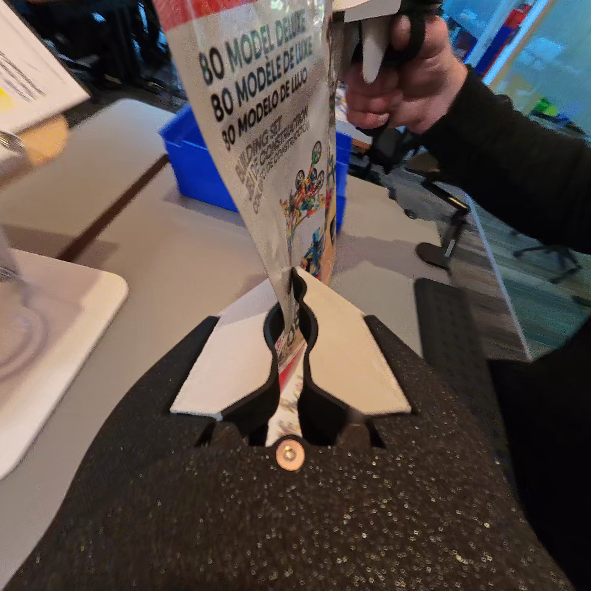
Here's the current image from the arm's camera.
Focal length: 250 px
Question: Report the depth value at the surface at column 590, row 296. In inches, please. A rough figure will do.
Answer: 91 inches

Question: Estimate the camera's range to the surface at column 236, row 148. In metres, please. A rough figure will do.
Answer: 0.08 metres

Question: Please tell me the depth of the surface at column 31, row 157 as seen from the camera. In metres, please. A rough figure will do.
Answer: 0.19 metres

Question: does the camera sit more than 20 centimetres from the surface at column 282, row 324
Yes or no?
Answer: no

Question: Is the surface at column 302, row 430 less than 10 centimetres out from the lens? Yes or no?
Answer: no

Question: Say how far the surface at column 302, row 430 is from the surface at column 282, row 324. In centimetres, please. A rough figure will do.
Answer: 22 centimetres

